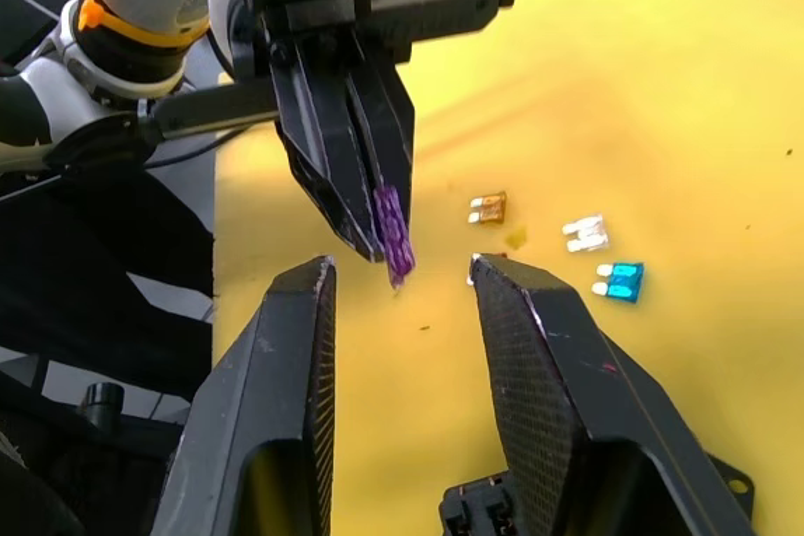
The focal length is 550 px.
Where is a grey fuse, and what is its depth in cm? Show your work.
Pixel: (586, 231)
Opposite edges: (567, 239), (605, 230)
Size in pixels = √((605 - 567)² + (239 - 230)²) = 39 px
Physical size ≈ 1.8 cm
Depth = focal length · physical size / size in pixels = 550 · 1.8 / 39 = 25.4 cm
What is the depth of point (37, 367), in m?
0.561
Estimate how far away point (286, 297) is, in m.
0.077
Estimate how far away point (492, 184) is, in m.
0.301
